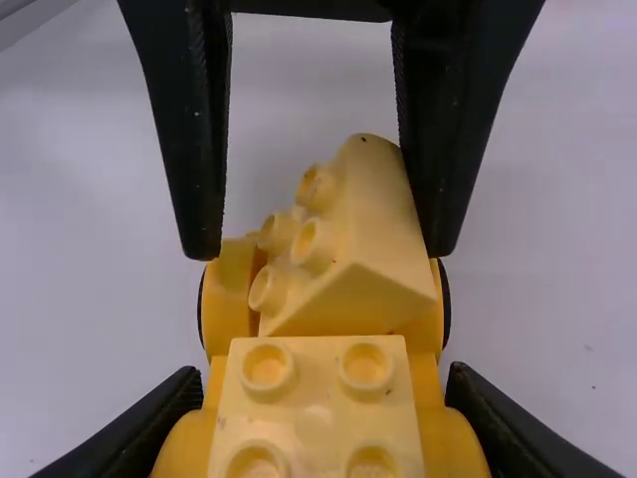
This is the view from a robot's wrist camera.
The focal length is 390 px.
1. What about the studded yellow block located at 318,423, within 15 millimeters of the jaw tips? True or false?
False.
